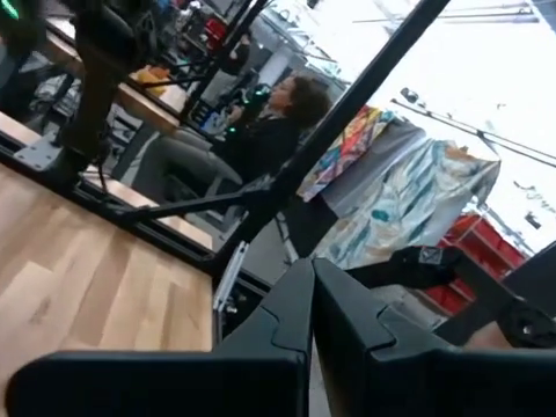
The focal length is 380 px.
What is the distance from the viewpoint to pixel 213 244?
0.99 m

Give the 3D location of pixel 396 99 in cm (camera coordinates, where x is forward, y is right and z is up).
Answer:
(420.5, 133.1, 122.8)

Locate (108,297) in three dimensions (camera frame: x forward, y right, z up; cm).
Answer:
(58.4, -26.5, -13.8)

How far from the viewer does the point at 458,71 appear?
3.90 m

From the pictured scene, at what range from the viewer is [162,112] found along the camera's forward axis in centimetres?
190.2

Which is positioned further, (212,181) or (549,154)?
(549,154)

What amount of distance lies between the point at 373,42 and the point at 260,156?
10.914ft

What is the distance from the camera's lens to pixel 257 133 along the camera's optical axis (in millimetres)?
2171

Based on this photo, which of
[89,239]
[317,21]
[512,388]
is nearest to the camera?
[512,388]

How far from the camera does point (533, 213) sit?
148.60 inches

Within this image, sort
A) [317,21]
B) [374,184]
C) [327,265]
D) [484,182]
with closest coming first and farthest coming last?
[327,265] → [484,182] → [374,184] → [317,21]

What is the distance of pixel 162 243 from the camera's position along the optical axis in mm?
793

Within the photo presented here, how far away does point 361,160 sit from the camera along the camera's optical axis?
388.2 cm

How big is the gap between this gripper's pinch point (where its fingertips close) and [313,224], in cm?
379.9

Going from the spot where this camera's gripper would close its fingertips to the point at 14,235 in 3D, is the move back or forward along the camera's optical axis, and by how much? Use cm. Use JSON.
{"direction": "forward", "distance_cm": 45.1}

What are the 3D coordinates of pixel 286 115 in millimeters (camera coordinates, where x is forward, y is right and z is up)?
(2168, 49, 537)

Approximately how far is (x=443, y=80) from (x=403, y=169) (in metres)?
1.42

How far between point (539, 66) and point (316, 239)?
8.645ft

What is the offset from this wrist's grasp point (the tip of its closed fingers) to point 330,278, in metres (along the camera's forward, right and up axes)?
(-0.020, 0.002, 0.003)

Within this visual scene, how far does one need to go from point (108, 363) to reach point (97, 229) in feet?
2.45

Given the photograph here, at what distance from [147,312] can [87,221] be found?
0.22 metres

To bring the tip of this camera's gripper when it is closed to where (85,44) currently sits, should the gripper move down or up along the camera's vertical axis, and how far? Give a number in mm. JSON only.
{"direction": "up", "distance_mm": 221}

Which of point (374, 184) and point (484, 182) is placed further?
point (374, 184)

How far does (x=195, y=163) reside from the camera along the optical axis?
2283 mm

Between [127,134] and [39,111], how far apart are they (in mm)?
683

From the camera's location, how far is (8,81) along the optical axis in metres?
1.90

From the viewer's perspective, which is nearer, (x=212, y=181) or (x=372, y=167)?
(x=212, y=181)
